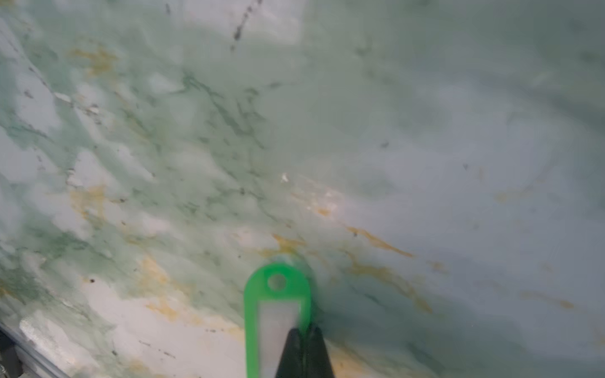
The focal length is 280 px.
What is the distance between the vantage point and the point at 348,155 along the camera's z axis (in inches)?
2.99

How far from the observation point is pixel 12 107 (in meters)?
0.12

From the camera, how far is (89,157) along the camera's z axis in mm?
115

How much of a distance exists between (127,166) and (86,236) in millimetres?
56

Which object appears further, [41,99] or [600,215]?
[41,99]

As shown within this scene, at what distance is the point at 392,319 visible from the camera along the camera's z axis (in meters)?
0.09

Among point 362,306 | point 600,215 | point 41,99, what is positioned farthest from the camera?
point 41,99

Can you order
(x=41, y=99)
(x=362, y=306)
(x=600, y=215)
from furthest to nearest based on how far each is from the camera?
(x=41, y=99) → (x=362, y=306) → (x=600, y=215)

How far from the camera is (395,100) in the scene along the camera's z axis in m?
0.07

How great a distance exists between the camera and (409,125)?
68 mm

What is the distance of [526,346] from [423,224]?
4.1cm

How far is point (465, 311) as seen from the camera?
8.0 cm

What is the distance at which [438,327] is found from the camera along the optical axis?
0.280 feet

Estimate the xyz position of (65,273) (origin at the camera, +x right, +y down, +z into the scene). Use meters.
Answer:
(-0.136, 0.045, 0.158)

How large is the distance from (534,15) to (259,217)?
0.08 metres

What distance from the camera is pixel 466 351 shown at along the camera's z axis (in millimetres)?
85

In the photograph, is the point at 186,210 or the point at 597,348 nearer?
the point at 597,348

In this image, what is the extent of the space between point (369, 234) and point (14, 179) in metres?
0.18

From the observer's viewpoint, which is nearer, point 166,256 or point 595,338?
point 595,338

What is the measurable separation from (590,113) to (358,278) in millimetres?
64

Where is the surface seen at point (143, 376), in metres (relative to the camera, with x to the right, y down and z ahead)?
(-0.096, 0.105, 0.168)

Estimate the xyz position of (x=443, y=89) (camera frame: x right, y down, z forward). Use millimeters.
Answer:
(31, -20, 63)

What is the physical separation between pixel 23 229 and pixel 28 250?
1.5cm
